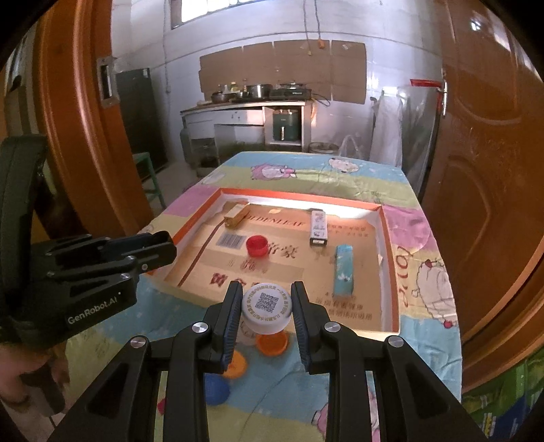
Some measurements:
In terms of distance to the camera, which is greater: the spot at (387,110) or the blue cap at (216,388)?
The spot at (387,110)
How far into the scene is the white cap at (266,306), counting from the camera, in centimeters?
10.9 cm
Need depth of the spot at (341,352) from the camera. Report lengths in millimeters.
62 mm
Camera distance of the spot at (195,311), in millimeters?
225 mm
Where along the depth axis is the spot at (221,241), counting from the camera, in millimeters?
310 mm
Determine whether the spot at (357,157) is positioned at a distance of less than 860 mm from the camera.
No
